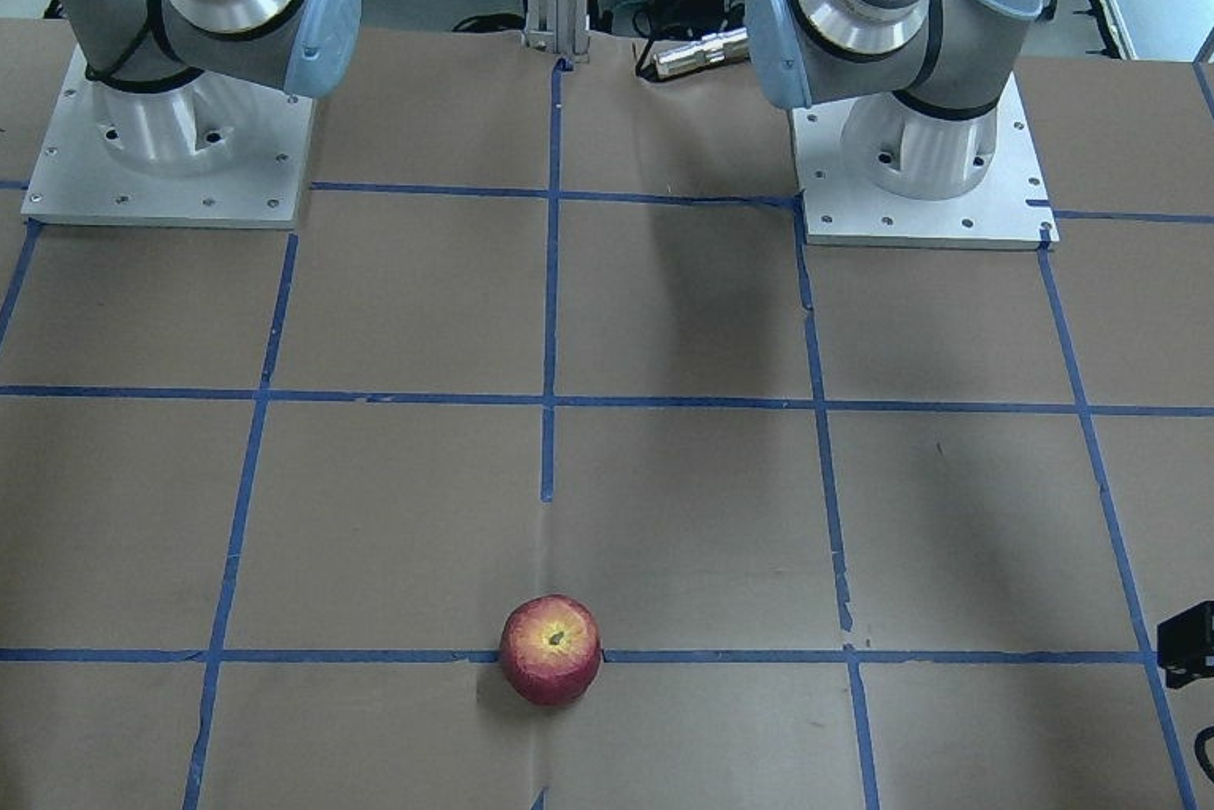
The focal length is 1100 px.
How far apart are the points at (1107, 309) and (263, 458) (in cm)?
78.3
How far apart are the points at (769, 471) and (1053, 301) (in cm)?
34.4
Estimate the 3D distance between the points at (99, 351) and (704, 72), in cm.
66.4
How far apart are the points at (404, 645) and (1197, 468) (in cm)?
69.4
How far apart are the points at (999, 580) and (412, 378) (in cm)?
53.1
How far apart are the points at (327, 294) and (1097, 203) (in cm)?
76.6
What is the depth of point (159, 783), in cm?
79.4
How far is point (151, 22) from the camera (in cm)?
91.0
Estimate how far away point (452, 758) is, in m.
0.81
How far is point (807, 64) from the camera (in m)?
0.92
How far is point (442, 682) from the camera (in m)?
0.84
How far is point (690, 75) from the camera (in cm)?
116.8
